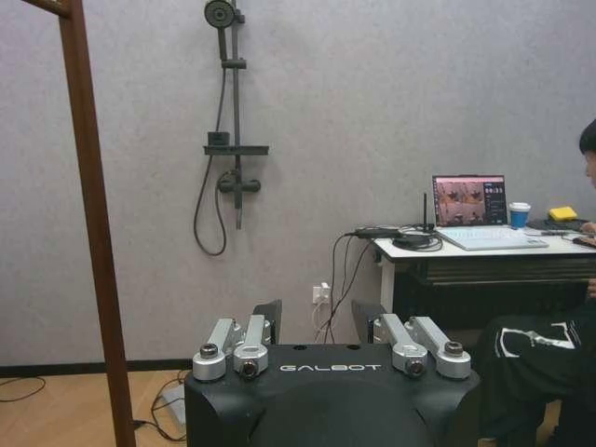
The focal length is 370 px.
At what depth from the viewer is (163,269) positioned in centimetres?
177.5

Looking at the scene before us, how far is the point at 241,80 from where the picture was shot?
5.358ft

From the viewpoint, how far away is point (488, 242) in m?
1.422

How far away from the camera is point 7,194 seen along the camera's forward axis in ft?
5.421

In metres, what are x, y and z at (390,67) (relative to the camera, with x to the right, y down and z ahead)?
(0.414, -0.734, 1.668)

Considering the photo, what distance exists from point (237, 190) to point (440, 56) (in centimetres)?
111.6

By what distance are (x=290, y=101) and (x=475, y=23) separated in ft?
3.007

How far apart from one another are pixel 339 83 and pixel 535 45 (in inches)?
37.02

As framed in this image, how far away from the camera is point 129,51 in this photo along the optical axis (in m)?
1.573

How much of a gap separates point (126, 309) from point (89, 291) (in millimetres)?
191

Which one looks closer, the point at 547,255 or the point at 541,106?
the point at 547,255

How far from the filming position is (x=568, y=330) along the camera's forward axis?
1067 mm

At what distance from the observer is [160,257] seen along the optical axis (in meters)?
1.763

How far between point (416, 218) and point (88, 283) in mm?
1631

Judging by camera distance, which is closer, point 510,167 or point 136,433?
point 136,433

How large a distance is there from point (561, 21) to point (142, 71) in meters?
1.917

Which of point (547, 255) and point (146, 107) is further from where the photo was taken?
point (146, 107)

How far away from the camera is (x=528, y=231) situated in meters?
1.655

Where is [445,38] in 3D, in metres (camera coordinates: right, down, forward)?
(0.664, -0.864, 1.658)

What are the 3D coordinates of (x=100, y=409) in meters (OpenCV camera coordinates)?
(-0.882, 0.801, 1.597)

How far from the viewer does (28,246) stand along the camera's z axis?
1705mm
